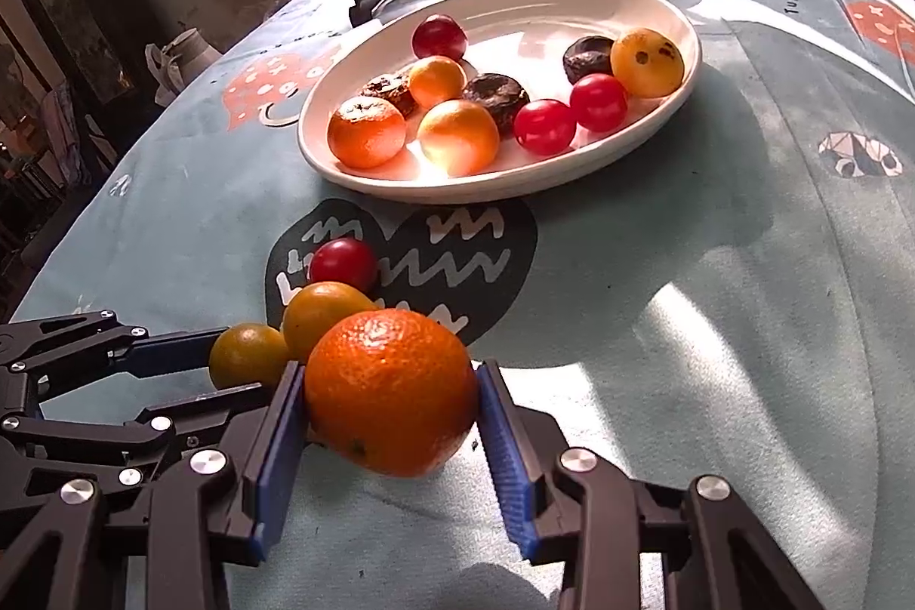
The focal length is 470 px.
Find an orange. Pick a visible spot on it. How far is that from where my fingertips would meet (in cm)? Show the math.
Where the fingertips would meet: at (399, 384), depth ≈ 12.9 cm
Orange: at (391, 388), depth ≈ 10.0 cm
Ahead = object depth − fingertip depth = 10.0 − 12.9 = -2.9 cm
Right of the fingertips ≈ -0.2 cm
Down from the fingertips ≈ -0.7 cm
Total distance = √(ahead² + right² + down²) = √((-2.9)² + (-0.2)² + (-0.7)²) = 3.0 cm
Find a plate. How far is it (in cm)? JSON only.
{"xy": [521, 26], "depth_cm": 32.4}
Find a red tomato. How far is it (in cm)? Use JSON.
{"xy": [546, 125], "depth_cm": 20.6}
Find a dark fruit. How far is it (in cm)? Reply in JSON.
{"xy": [588, 57], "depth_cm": 22.3}
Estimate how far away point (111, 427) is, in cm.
12.9
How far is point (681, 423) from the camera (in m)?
0.122
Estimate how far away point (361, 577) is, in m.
0.132
